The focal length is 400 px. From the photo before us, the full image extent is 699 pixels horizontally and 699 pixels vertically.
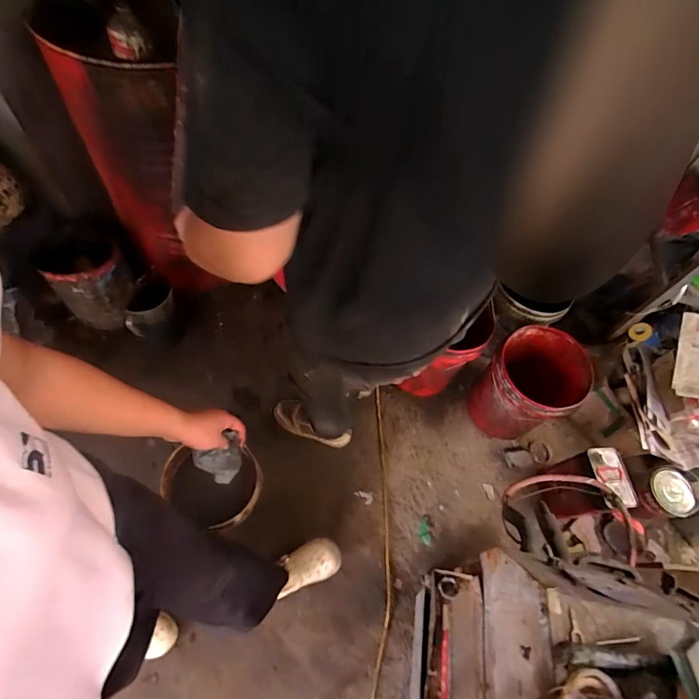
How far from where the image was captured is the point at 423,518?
1.32 m

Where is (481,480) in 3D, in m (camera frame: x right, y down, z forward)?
(0.457, 0.455, 1.384)

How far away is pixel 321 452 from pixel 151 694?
76.7 cm

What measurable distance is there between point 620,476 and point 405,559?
0.68 meters

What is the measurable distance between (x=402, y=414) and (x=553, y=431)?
0.57 m

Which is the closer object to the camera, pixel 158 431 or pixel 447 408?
pixel 158 431

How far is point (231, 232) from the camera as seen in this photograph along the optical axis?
370 millimetres

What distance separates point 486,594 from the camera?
2.612 ft

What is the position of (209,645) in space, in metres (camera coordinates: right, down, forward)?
(-0.390, 0.824, 1.114)

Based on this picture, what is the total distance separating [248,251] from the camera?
393 millimetres

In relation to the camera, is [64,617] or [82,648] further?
[82,648]

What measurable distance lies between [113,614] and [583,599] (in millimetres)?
644

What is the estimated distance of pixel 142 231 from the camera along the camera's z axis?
1.46m

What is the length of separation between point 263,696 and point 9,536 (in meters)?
1.21

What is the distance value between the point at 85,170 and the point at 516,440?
1.74 meters

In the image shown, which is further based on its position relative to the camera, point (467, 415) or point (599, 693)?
point (467, 415)

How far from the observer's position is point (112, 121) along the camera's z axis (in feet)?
3.61

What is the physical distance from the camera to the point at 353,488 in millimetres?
1340

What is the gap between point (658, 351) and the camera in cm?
137.2

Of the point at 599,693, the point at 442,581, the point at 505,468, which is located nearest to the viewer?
the point at 599,693

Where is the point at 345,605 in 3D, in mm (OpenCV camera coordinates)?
(-13, 765, 1196)

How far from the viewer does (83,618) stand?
0.29 metres

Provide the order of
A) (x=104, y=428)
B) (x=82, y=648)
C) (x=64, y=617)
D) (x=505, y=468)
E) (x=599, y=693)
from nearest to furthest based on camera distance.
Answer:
(x=64, y=617) → (x=82, y=648) → (x=104, y=428) → (x=599, y=693) → (x=505, y=468)
